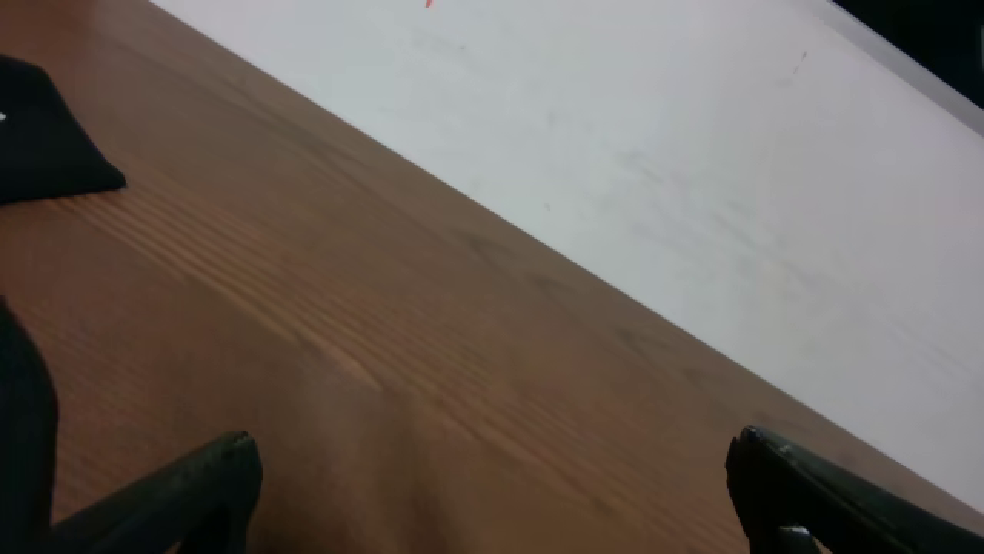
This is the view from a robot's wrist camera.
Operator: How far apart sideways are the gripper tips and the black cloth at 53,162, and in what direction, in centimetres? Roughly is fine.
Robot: left 28
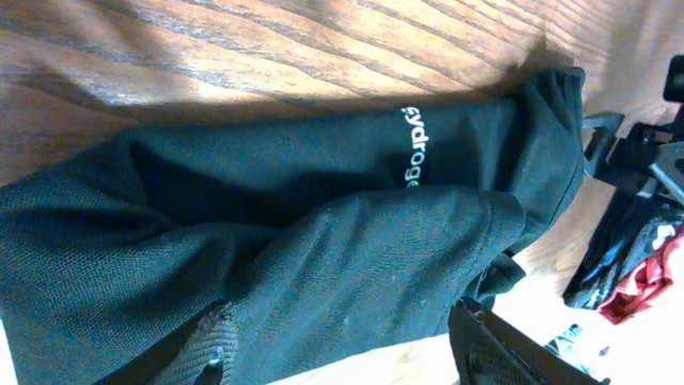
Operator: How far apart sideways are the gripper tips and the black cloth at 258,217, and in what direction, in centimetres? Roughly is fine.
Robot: left 4
